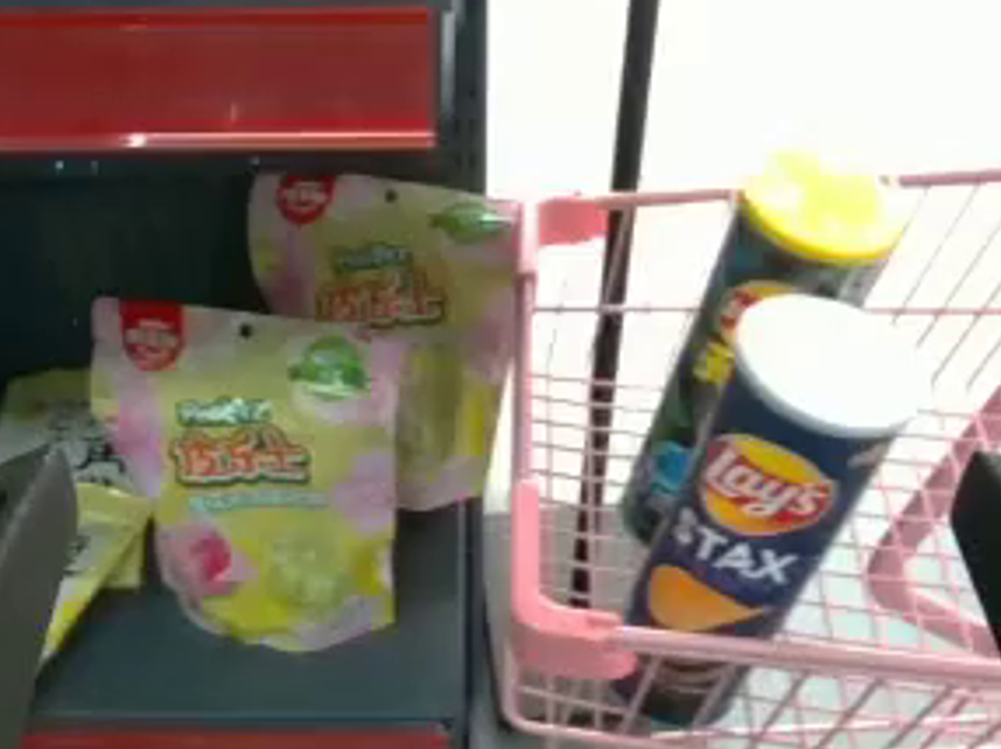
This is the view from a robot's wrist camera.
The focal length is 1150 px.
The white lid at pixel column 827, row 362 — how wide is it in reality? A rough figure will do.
roughly 3 in
